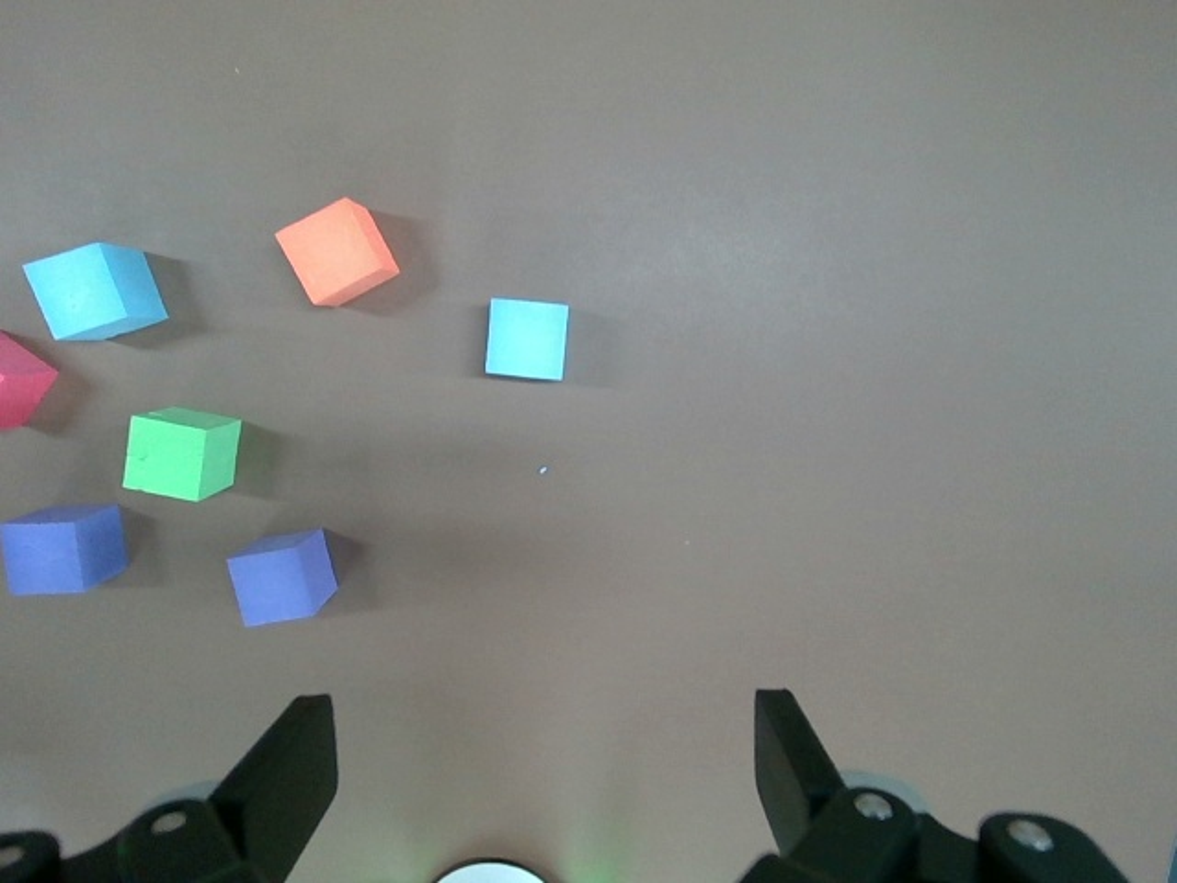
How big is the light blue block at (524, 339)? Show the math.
True span ≈ 6.2 cm
Endpoints: (487, 336), (566, 343)
Span in the image = √((566 - 487)² + (343 - 336)²) = 79 px
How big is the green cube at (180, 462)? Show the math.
True span ≈ 7.4 cm
Endpoints: (175, 497), (188, 409)
Span in the image = √((188 - 175)² + (497 - 409)²) = 89 px
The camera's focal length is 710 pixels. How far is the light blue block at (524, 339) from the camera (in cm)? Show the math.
Distance = focal length · true span / span in the image = 710 · 6.2 / 79 = 55.7 cm
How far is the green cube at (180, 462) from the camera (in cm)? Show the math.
Distance = focal length · true span / span in the image = 710 · 7.4 / 89 = 59.0 cm
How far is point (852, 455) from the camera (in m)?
0.637
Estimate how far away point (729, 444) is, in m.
0.632
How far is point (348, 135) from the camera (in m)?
0.583
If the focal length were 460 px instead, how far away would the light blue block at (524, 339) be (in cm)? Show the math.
Distance = focal length · true span / span in the image = 460 · 6.2 / 79 = 36.1 cm
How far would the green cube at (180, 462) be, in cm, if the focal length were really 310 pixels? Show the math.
Distance = focal length · true span / span in the image = 310 · 7.4 / 89 = 25.8 cm
